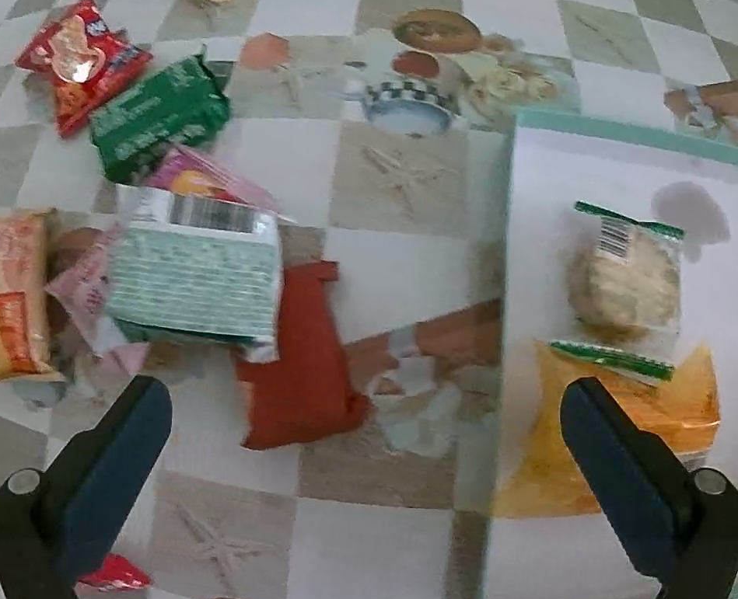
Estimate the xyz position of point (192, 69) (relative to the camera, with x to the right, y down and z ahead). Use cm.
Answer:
(-9.4, -12.0, 21.9)

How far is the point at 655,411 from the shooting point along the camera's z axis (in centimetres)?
14.4

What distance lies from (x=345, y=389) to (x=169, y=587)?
5.22 inches

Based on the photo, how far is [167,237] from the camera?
0.523 feet

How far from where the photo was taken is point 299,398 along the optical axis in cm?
17.9

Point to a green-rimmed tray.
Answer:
(517, 258)

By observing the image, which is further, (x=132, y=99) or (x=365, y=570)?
(x=132, y=99)

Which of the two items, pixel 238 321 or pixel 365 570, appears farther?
pixel 365 570

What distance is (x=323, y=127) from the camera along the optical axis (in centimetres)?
23.5

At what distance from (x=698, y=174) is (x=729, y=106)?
8.1 cm

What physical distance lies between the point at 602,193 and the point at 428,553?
0.625ft

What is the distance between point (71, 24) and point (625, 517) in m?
0.343

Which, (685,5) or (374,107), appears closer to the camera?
(374,107)

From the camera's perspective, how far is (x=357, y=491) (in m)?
0.193

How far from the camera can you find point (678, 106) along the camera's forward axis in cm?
23.4

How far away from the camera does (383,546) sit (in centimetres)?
18.6

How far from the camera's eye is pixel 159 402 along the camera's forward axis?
0.101 m

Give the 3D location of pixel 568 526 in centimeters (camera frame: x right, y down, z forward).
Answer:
(8.8, 10.3, 18.3)
